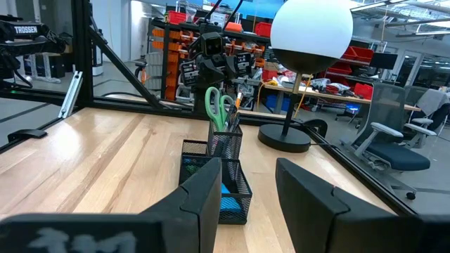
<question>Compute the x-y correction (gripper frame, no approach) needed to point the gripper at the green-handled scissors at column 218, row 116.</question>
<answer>left 0.027 meters, then down 0.082 meters</answer>
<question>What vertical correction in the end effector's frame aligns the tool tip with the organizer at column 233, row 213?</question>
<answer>down 0.177 meters</answer>
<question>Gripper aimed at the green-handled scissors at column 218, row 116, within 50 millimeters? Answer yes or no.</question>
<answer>no</answer>
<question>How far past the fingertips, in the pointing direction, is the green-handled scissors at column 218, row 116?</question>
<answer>approximately 0.332 meters</answer>
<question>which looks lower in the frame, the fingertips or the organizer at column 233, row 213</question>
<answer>the organizer at column 233, row 213</answer>
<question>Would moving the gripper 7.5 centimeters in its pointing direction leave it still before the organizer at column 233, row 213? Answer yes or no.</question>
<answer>yes</answer>
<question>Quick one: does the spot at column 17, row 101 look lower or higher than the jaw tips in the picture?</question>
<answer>higher</answer>
